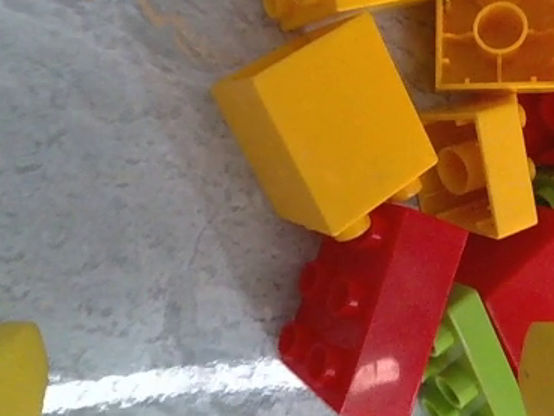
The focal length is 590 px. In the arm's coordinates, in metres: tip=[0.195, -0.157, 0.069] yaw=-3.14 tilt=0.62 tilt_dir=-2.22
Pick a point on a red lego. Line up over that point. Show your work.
Red lego: pixel (382, 313)
Spot straight below the gripper: (190, 283)
Gap right in the image: about 0.035 m
Gap up in the image: about -0.003 m
Image right, in the arm's axes = (cos(yaw), sin(yaw)) = (cos(-3.14), sin(-3.14)) = (-1.000, -0.002)
Image up, in the arm's axes = (-sin(yaw), cos(yaw)) = (0.002, -1.000)
Move = gap right * image right + gap up * image up = 0.035 * (-1.000, -0.002) + (-0.003) * (0.002, -1.000) = (-0.035, 0.003) m
Target = tip + move = (0.195, -0.157) + (-0.035, 0.003) = (0.160, -0.154) m
Length of the move = sqrt((-0.035)^2 + 0.003^2) = 0.035 m
Lined up before moving (within 0.02 m)? 0.035 >= 0.02, so no
